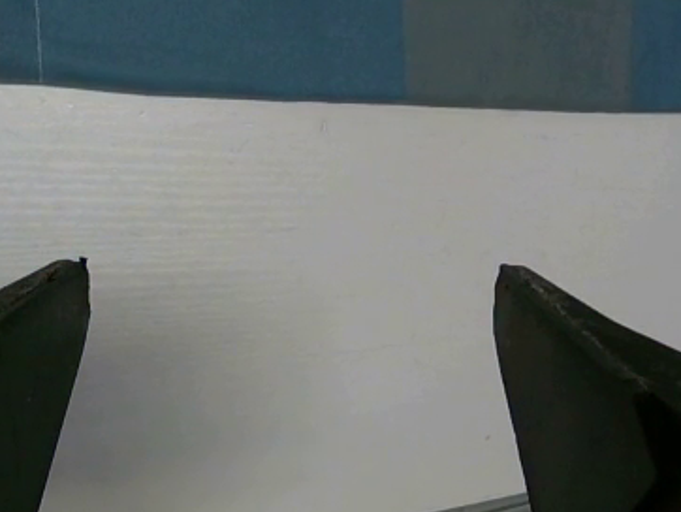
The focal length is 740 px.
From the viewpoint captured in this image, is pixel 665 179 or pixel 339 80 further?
pixel 665 179

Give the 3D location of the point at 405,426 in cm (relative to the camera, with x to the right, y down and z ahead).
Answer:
(3.3, 8.6, 38.6)

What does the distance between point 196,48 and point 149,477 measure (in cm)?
19.1

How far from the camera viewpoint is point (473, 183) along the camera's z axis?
37.6 cm

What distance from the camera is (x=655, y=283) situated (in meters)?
0.438

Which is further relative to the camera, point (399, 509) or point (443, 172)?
point (399, 509)

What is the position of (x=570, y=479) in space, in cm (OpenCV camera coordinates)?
(3.2, 3.1, 10.8)

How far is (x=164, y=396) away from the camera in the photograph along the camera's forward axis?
33.2cm

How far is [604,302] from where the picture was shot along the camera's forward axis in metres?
0.425

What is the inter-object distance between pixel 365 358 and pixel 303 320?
0.040 metres

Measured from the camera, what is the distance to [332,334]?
1.180 feet

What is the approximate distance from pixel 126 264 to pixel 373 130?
0.423 ft

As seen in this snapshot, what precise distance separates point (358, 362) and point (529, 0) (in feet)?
0.658

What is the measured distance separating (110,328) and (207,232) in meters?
0.058

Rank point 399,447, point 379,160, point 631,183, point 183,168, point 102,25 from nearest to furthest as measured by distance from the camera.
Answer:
point 102,25
point 183,168
point 379,160
point 399,447
point 631,183

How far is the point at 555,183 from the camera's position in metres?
0.397

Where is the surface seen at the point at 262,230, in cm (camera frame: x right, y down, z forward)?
(-3.6, -1.2, 33.6)

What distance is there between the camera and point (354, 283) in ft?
1.179

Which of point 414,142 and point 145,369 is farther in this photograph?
point 414,142

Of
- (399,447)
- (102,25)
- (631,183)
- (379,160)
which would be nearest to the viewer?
(102,25)

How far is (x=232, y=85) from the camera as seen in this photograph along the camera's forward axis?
316 millimetres

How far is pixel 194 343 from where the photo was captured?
0.333 m
